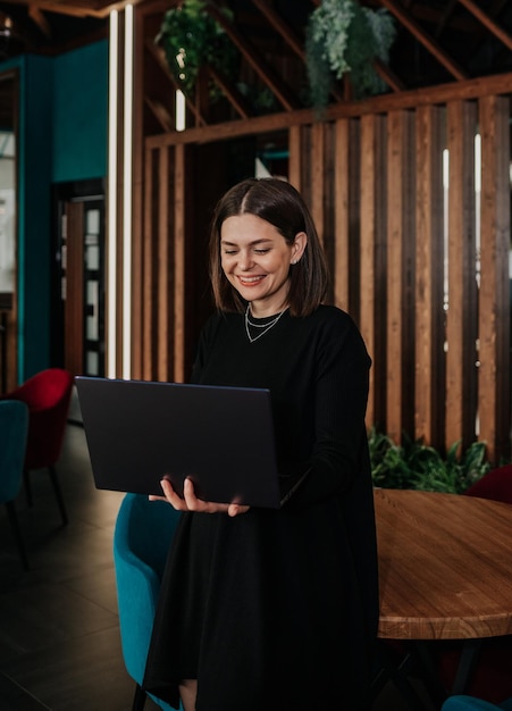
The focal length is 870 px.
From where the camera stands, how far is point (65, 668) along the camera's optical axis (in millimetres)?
3355

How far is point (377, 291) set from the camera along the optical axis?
5613mm

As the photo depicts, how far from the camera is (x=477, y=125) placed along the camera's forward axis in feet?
18.5

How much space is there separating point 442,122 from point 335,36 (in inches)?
33.8

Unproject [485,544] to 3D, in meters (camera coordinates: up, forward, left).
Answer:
(-0.47, 2.16, -0.57)

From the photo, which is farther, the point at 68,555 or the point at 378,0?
the point at 378,0

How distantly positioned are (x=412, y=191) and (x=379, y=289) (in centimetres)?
65

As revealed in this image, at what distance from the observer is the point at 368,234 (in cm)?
561

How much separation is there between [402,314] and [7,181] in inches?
248

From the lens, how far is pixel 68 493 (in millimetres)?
6230

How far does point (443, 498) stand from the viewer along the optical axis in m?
2.63

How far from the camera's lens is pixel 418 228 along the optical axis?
534cm

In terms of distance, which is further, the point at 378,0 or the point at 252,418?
the point at 378,0

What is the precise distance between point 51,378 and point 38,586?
5.67 feet

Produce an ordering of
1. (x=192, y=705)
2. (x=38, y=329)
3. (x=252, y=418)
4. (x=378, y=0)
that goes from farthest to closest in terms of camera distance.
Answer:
(x=38, y=329) → (x=378, y=0) → (x=192, y=705) → (x=252, y=418)

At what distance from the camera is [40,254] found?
9.64 meters

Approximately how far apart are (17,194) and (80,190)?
82 centimetres

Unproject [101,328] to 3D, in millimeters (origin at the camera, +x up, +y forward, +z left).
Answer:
(284, 9305, 1646)

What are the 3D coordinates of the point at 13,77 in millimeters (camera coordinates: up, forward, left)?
(3093, 9727, 2707)

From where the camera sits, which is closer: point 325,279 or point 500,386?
point 325,279

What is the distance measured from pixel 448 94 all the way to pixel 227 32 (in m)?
2.13

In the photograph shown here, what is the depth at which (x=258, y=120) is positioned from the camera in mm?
6344

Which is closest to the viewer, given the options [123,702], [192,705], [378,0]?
[192,705]
